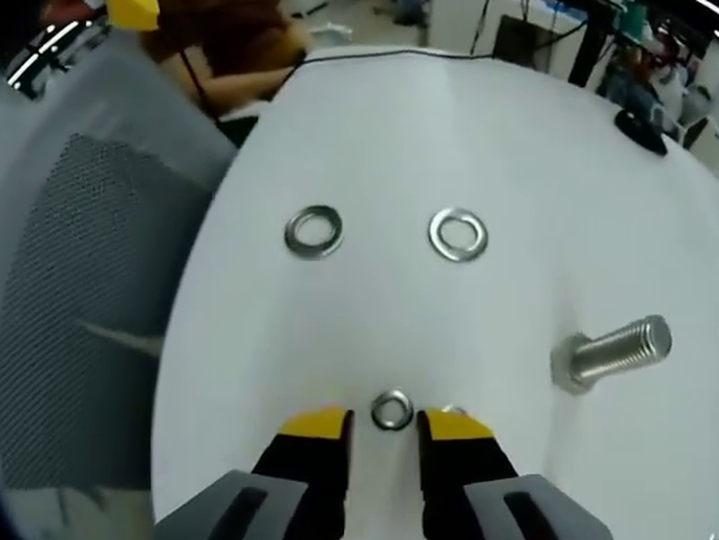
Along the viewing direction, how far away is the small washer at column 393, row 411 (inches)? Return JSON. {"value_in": 4.7}
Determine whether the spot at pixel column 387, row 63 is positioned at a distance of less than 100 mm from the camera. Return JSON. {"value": false}
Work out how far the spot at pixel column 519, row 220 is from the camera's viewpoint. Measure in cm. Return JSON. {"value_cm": 16.0}
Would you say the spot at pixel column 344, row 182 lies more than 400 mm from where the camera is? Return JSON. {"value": false}
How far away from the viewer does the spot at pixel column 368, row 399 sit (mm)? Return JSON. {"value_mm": 123}
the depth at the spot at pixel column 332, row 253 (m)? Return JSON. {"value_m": 0.159}
